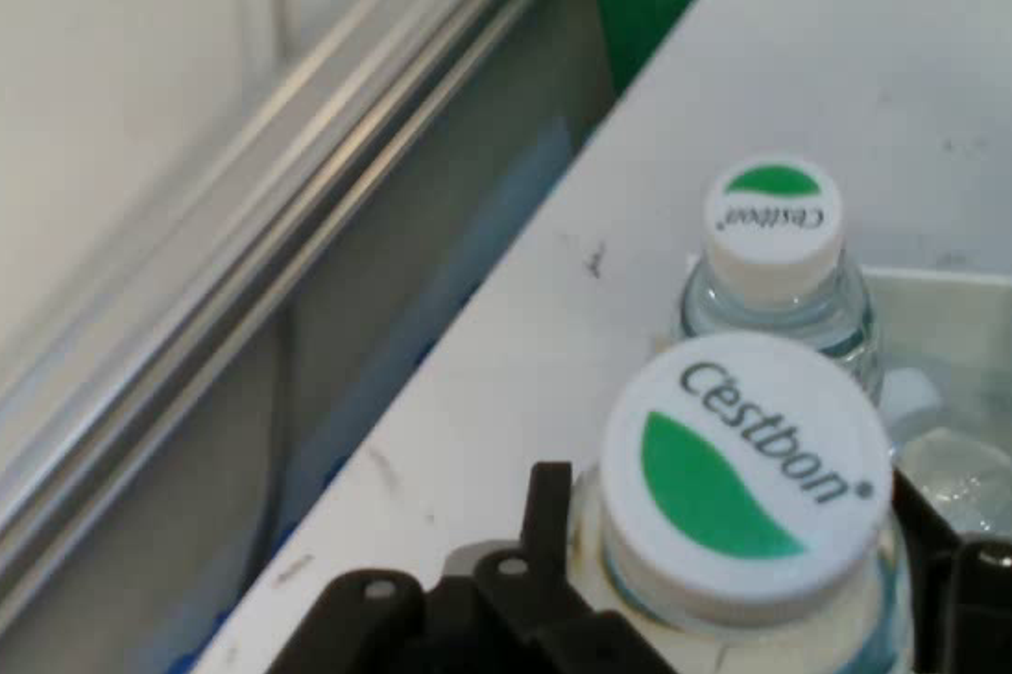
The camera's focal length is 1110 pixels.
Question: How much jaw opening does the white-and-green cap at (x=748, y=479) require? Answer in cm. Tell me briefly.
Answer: Something like 3.6 cm.

